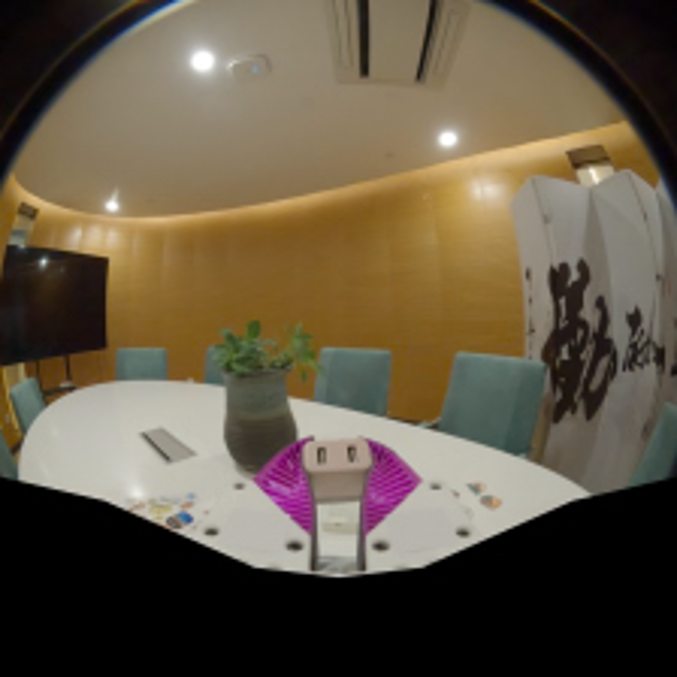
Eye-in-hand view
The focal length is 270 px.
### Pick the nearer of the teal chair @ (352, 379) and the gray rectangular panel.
the gray rectangular panel

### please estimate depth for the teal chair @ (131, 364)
about 154.0 centimetres

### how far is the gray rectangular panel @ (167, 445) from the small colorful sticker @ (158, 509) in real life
about 34.8 centimetres

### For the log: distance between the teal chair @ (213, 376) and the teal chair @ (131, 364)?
about 70.6 centimetres

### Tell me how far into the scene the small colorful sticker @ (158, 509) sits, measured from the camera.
about 37.0 centimetres

